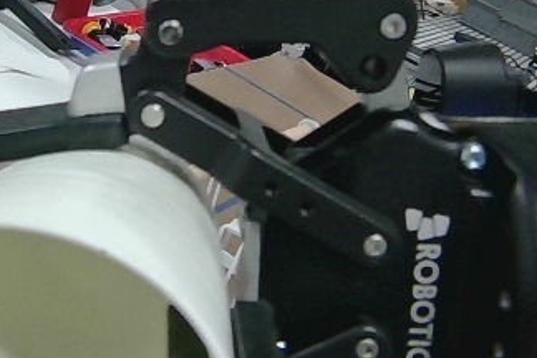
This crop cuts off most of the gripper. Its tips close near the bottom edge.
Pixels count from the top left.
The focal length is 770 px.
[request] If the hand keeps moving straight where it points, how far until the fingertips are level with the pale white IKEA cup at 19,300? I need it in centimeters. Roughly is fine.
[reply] Looks like 3 centimeters.
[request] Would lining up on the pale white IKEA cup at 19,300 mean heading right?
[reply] no
